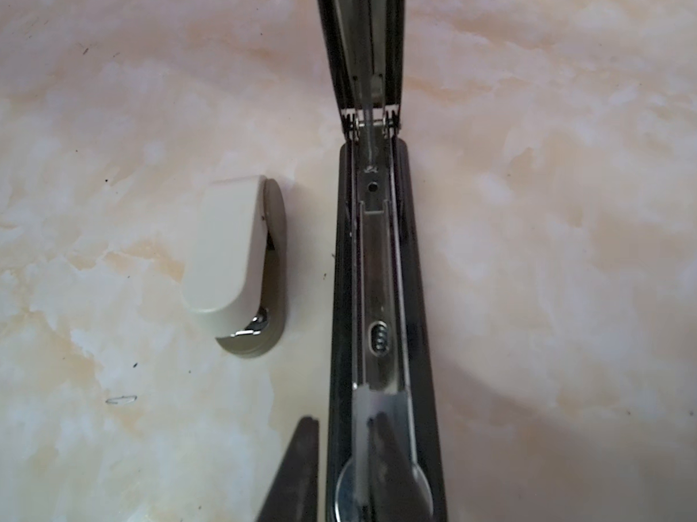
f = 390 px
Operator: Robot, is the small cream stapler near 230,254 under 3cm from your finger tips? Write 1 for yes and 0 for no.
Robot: 0
